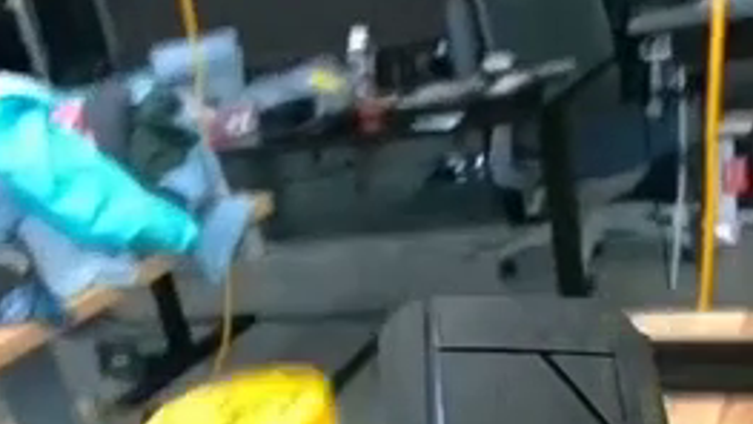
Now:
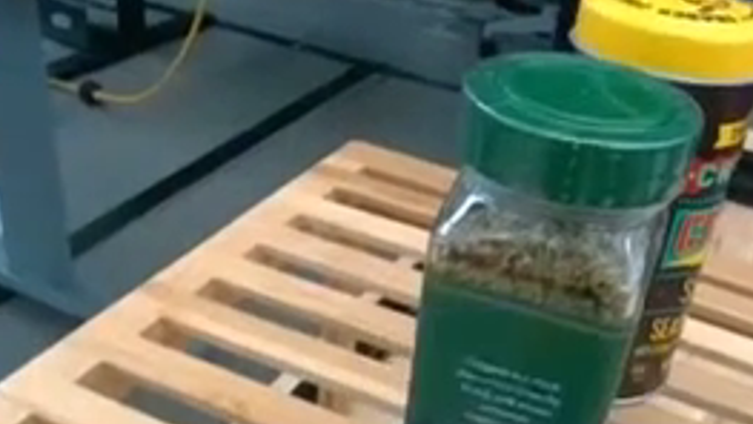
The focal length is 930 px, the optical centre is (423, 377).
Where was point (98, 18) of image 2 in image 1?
[150, 348]
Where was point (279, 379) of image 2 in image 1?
out of view
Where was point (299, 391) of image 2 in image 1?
out of view
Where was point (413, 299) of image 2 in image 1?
out of view
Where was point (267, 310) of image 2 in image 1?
out of view
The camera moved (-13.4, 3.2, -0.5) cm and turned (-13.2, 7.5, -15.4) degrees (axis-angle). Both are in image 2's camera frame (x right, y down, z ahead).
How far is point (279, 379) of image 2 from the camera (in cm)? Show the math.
In image 1: out of view, so can't triangulate
Depth ≈ 27.8 cm
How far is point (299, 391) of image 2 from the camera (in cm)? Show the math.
In image 1: out of view, so can't triangulate
Depth ≈ 27.6 cm
